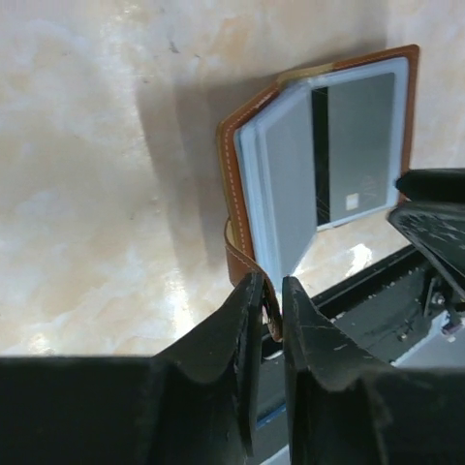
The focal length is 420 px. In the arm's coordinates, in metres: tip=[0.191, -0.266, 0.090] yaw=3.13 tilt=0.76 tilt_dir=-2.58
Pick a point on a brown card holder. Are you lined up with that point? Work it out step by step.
Brown card holder: at (237, 232)
Going straight down, the gripper lands at: (169, 213)
Error right in the image: about 0.016 m
Error up in the image: about -0.001 m
Image right, in the arm's axes = (cos(yaw), sin(yaw)) = (cos(3.13), sin(3.13)) = (-1.000, 0.012)
Image up, in the arm's axes = (-sin(yaw), cos(yaw)) = (-0.012, -1.000)
Move = error right * image right + error up * image up = 0.016 * (-1.000, 0.012) + (-0.001) * (-0.012, -1.000) = (-0.016, 0.001) m
Target = tip + move = (0.191, -0.266) + (-0.016, 0.001) = (0.175, -0.265) m
Length of the move = sqrt((-0.016)^2 + 0.001^2) = 0.016 m
Lined up (within 0.02 m)? 0.016 < 0.02, so yes
